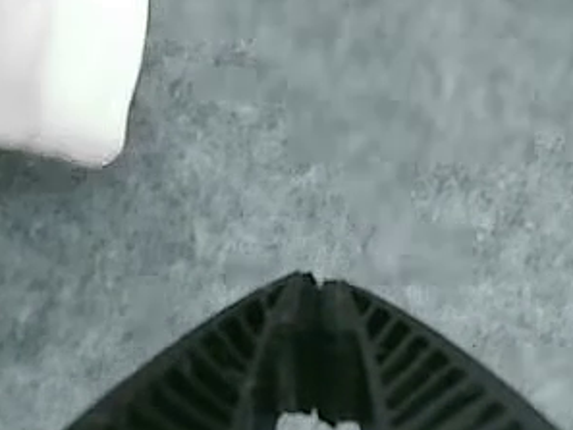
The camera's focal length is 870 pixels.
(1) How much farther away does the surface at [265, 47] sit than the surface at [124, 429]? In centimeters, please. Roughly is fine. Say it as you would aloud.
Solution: Eleven centimetres
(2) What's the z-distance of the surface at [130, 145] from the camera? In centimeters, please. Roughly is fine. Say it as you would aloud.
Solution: Twenty centimetres
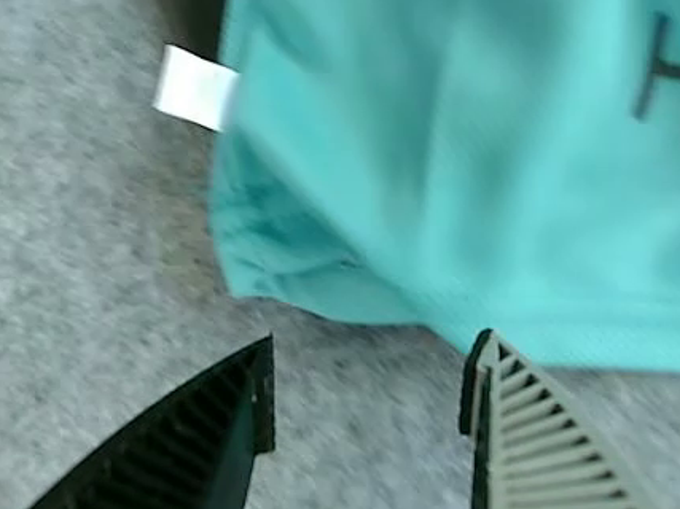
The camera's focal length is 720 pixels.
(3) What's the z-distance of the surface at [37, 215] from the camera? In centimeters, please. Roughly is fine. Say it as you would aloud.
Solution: Seventeen centimetres
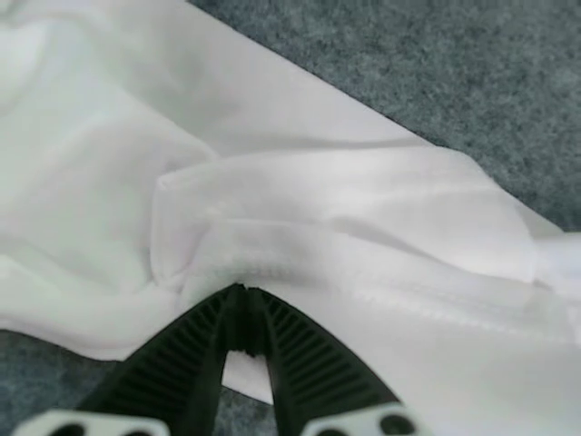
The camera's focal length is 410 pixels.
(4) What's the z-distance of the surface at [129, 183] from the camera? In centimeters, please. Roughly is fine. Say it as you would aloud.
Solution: Fourteen centimetres
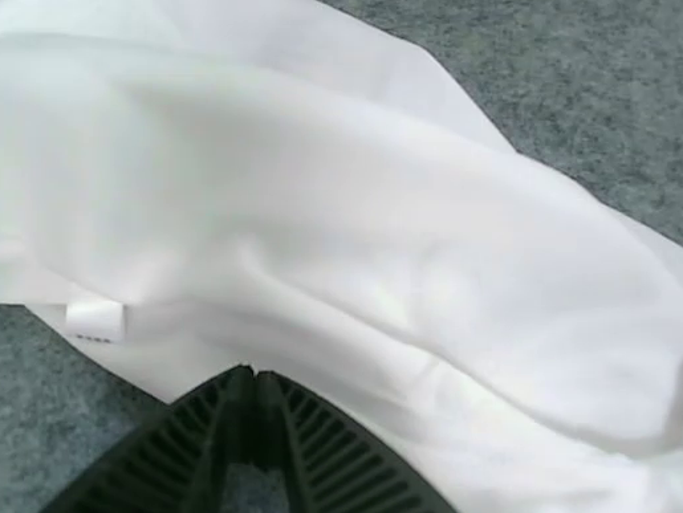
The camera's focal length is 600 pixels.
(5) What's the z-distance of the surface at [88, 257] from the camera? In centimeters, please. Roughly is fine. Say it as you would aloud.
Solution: Fourteen centimetres
